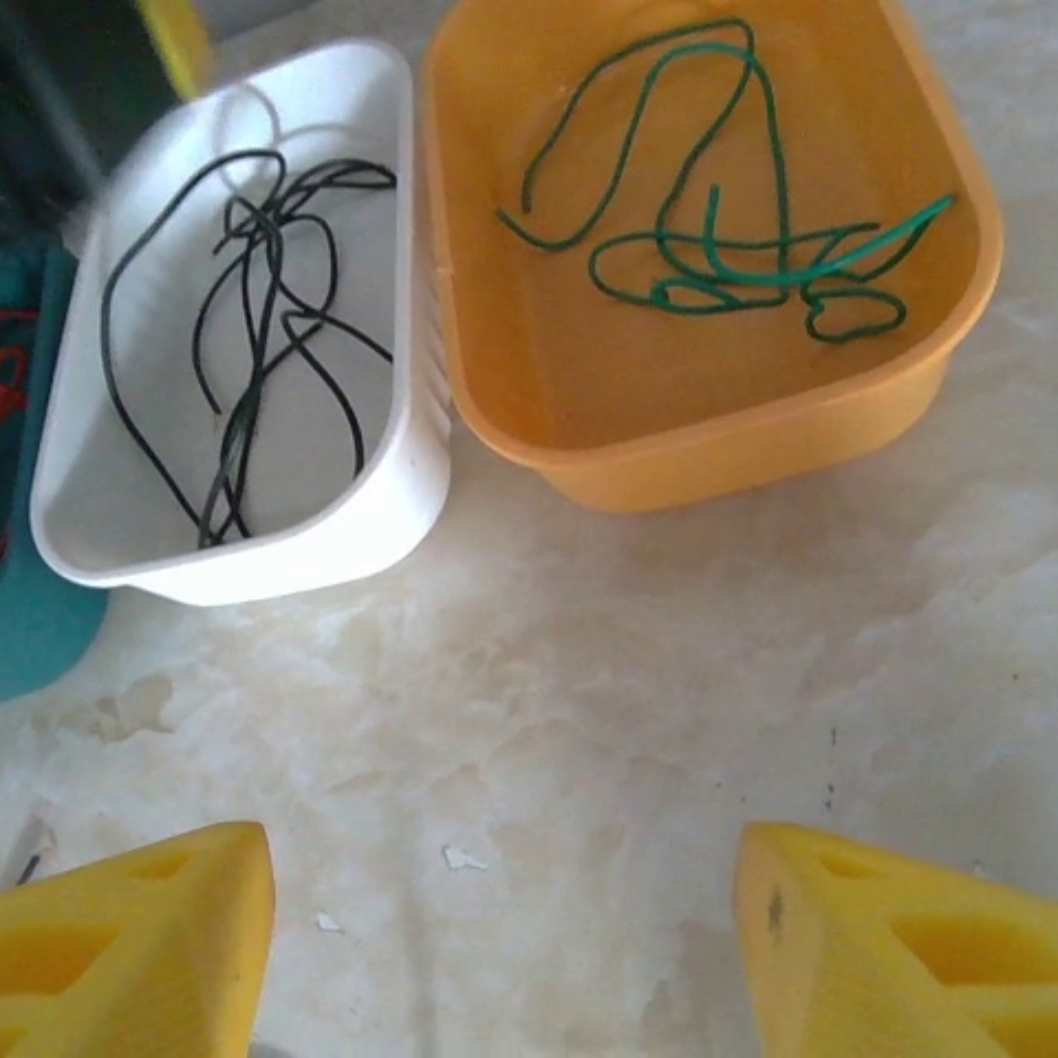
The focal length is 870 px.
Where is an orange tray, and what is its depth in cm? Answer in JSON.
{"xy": [642, 408], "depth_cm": 32.1}
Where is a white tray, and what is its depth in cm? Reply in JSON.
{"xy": [109, 527], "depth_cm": 35.4}
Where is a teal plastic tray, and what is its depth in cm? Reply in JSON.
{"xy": [36, 622], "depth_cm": 34.1}
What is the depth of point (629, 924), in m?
0.258
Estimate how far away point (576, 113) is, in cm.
38.9
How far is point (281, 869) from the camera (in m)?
0.307
